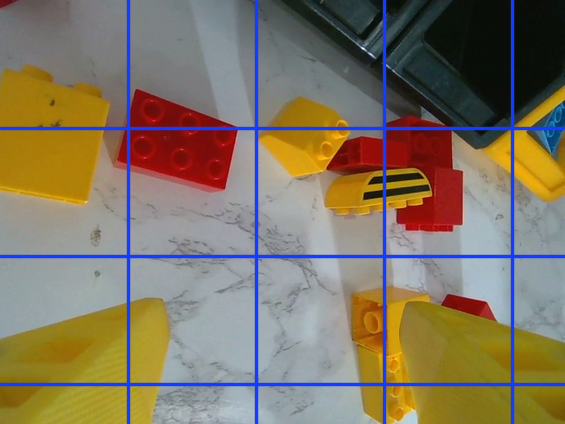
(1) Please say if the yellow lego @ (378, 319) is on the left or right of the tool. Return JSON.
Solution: {"answer": "right"}
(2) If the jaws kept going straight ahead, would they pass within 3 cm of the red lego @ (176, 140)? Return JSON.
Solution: {"answer": false}
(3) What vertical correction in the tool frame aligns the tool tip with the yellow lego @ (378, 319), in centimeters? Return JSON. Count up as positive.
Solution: {"up_cm": -8.7}
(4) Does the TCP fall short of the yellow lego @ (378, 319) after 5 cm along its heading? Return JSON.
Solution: {"answer": true}
